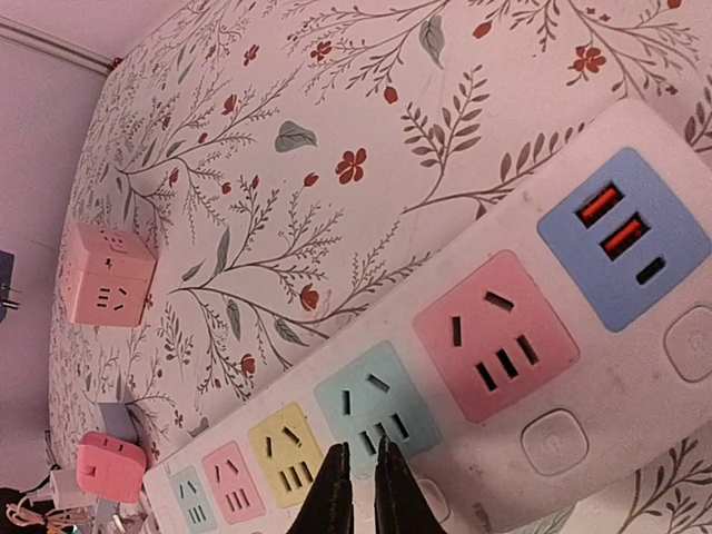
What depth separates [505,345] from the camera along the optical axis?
0.286 feet

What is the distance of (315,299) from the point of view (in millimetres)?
163

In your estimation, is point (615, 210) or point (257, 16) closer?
point (615, 210)

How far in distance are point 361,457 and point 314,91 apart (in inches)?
6.71

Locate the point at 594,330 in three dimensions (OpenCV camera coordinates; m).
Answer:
(0.055, 0.015, 0.075)

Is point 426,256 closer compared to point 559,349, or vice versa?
point 559,349

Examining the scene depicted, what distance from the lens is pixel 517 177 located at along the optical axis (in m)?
0.120

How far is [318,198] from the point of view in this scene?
0.170 metres

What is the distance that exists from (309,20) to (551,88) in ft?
0.510

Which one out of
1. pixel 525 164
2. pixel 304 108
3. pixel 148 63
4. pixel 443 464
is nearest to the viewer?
pixel 443 464

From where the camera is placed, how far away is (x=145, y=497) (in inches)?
9.55

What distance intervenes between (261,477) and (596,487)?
0.115 m

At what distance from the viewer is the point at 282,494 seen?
121 millimetres

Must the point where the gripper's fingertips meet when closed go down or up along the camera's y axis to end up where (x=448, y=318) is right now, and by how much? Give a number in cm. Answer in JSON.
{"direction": "up", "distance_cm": 3.8}

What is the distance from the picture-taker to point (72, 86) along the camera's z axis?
20.47 inches

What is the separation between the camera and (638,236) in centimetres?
7.2

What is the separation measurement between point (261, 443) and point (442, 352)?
8.0 cm

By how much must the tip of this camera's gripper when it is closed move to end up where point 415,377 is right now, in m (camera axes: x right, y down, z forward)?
(0.014, -0.021, 0.006)

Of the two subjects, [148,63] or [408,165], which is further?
[148,63]

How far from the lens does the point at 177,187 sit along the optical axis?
25.4 cm

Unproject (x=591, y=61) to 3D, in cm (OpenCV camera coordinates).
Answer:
(8.5, -7.4, 10.6)

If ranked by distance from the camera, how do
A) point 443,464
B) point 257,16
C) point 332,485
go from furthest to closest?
point 257,16
point 443,464
point 332,485

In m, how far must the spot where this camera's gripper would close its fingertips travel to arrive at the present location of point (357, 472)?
0.016

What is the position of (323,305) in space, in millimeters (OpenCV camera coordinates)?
(-15, 17, 160)

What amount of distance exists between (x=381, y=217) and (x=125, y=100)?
1.466 ft

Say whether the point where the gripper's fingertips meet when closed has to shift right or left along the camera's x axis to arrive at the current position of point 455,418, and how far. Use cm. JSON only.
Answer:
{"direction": "right", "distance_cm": 2.4}

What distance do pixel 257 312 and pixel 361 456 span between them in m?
0.099
